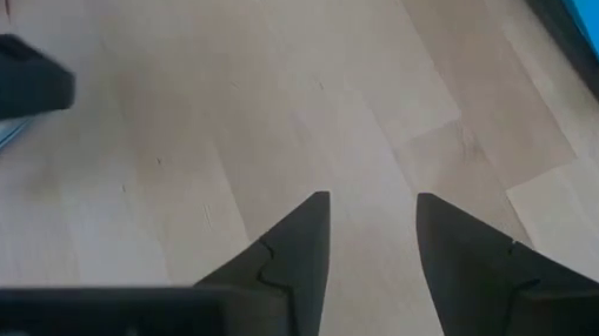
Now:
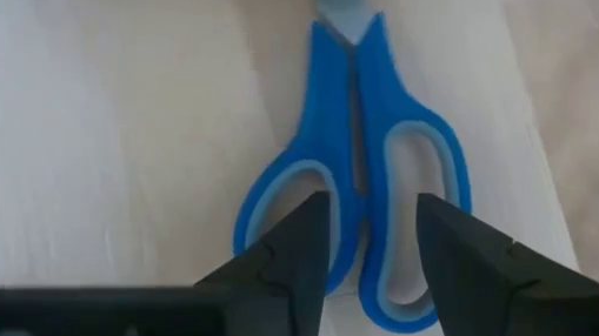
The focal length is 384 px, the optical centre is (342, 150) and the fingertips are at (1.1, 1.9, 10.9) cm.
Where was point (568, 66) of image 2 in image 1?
[444, 180]
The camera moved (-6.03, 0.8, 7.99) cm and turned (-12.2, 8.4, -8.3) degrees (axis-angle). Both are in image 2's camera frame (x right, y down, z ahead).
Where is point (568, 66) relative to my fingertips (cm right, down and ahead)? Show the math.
Same point in image 1: (444, 180)
Lens distortion: small
Corrected for the turn = (444, 180) rotated by (12.2, -8.4, 8.3) degrees = (386, 108)
Disparity in x = 386 − 568 = -182 px
Pixels from centre = 386 − 342 = 44 px
Depth = (focal length × move right − pixels from centre × move ahead) ÷ disparity = (384 × (-6.03) − 44 × 7.99) ÷ (-182) = (-2315.52 − 351.56) ÷ (-182) = -2667.08 ÷ (-182) = 14.7 cm
Right of the camera ≈ 8.8 cm
Down from the camera ≈ -3.3 cm
Offset = (right, down, depth) − fingertips = (8.8, -3.3, 14.7) − (1.1, 1.9, 10.9) = (7.7, -5.2, 3.8) cm
If I closed now, would that point be between the fingertips? no
